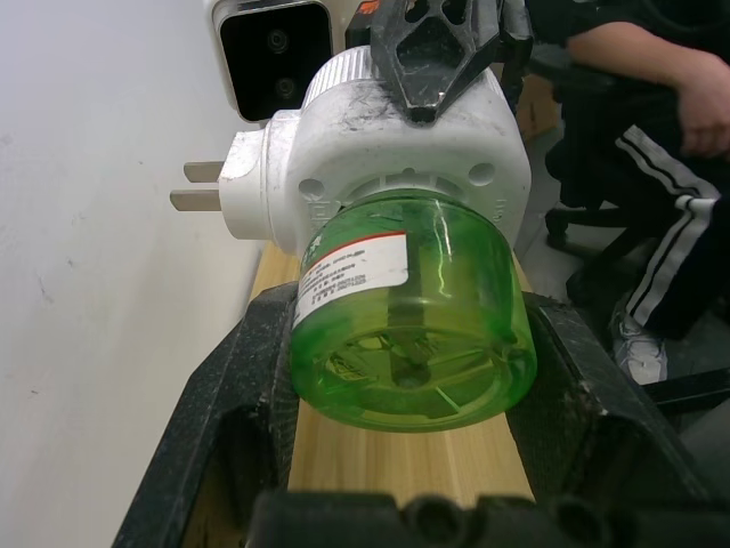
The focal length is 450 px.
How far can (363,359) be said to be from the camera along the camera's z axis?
72mm

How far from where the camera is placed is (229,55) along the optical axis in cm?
15.7

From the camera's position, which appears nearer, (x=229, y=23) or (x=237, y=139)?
(x=237, y=139)

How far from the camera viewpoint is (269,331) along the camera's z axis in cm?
7.6

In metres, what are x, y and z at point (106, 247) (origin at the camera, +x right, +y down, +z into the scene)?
(-0.167, -0.015, 0.291)

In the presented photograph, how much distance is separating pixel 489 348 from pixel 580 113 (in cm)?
91.3

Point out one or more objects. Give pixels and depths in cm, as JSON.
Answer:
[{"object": "green liquid bottle", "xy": [411, 330], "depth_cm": 6.5}, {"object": "seated person", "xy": [638, 170], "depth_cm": 82.9}]

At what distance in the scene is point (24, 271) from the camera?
0.230 metres

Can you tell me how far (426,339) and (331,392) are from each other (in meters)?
0.022

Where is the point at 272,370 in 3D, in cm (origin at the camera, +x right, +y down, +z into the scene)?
(-1.4, 1.5, 6.7)

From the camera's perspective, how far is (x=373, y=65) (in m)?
0.093

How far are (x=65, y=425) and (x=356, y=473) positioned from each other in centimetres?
17.6

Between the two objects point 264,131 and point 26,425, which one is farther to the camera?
point 26,425

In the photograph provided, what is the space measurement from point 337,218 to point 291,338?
0.079ft

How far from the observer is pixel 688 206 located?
80.1 cm

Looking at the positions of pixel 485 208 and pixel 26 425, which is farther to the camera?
pixel 26 425

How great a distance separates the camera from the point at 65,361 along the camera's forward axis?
239 millimetres

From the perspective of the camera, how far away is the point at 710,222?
2.559 ft
